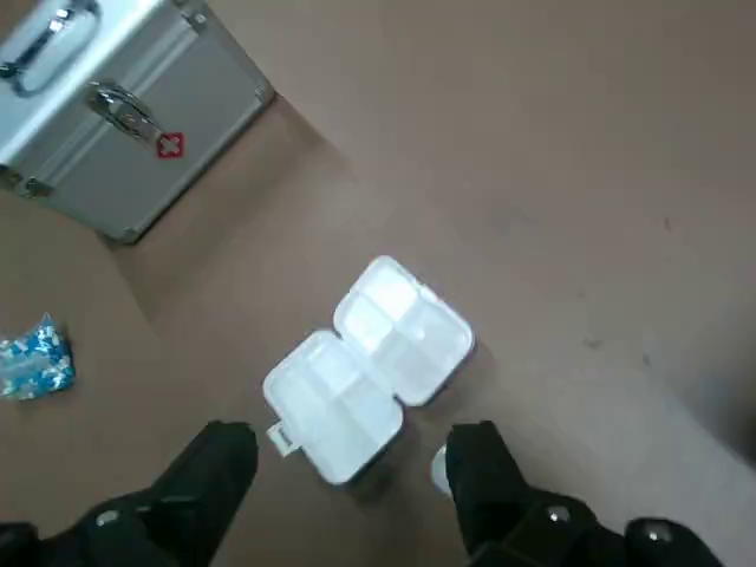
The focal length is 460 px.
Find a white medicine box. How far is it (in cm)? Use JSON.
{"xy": [399, 341], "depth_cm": 35.2}
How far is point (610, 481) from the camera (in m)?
0.291
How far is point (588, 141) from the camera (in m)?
0.369
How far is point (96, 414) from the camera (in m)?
0.468
